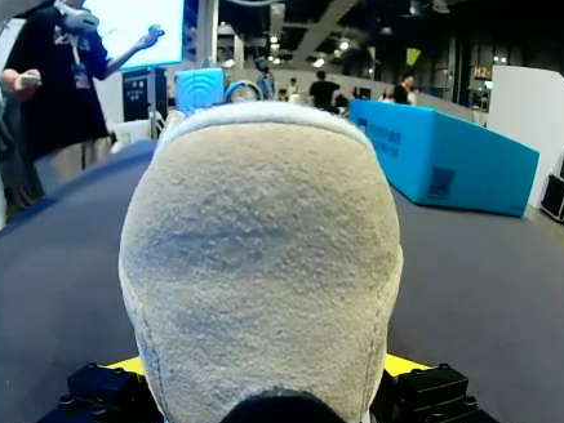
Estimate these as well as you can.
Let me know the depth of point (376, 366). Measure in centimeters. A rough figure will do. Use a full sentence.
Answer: Point (376, 366) has a depth from the camera of 6cm.
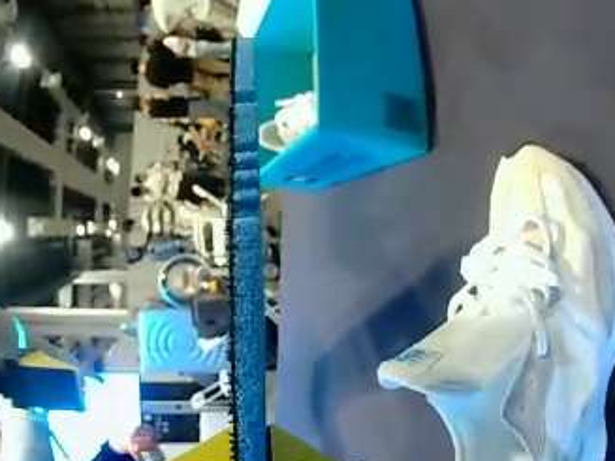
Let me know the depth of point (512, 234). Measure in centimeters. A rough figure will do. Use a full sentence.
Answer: Point (512, 234) has a depth from the camera of 23cm.
